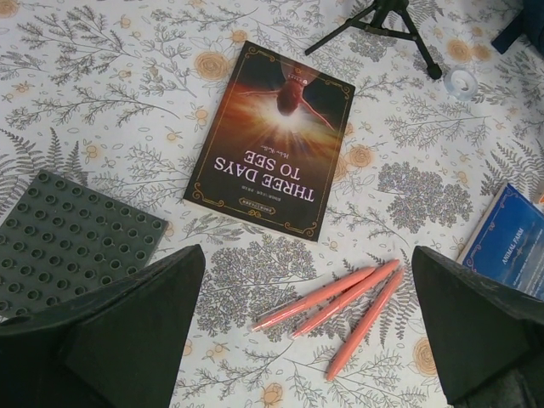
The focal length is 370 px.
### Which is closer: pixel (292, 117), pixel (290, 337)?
Pixel (290, 337)

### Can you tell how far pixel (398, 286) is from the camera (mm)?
396 mm

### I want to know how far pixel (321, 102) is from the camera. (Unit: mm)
439 mm

